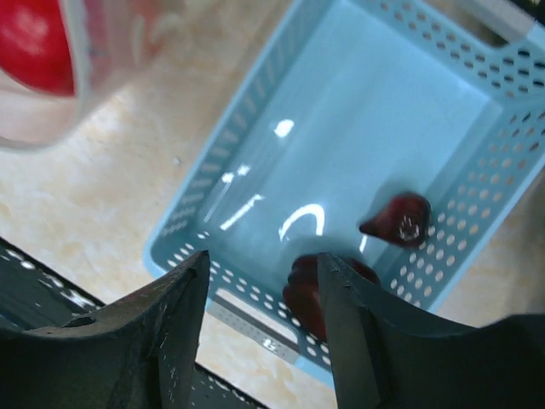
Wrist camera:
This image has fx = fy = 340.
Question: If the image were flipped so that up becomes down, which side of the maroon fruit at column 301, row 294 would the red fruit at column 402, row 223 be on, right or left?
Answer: right

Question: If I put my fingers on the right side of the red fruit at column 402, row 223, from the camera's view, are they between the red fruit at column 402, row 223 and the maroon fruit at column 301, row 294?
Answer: no

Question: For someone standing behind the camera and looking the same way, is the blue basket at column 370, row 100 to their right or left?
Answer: right

